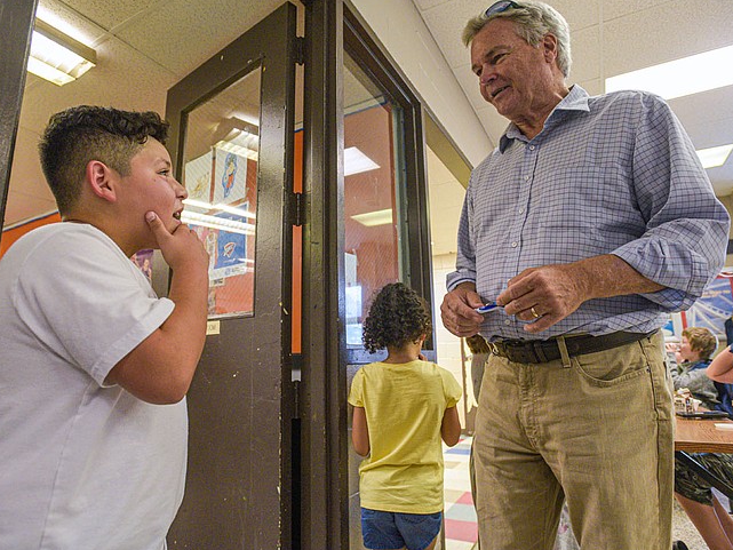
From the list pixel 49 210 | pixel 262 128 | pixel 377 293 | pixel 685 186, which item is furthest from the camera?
pixel 49 210

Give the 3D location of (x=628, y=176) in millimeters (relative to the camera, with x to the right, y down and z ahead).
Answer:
(593, -223, 1037)

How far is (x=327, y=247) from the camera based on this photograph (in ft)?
5.03

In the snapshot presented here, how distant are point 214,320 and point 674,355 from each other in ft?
15.9

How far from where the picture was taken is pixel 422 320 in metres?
1.78

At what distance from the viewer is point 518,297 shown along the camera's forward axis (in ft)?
2.98

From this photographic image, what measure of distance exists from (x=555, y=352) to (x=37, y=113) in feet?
11.6

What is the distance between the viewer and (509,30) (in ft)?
3.98

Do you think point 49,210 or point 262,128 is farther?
point 49,210

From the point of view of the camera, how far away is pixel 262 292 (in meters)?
1.55

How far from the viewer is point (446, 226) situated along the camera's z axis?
20.3 ft

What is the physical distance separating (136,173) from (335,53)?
1006mm

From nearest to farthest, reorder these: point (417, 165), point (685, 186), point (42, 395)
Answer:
point (42, 395) → point (685, 186) → point (417, 165)

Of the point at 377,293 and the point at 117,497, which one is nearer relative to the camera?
the point at 117,497

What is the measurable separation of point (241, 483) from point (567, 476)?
1021 mm

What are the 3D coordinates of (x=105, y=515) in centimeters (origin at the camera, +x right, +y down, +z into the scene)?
(-39, 36, 69)

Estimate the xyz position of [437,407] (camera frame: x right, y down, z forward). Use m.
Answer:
(0.26, 0.49, 1.68)

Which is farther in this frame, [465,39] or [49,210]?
[49,210]

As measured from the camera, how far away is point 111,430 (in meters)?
0.73

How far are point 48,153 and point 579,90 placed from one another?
4.19ft

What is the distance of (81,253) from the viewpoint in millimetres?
717

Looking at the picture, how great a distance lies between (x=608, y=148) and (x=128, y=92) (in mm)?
2687

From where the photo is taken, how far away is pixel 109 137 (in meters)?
0.96
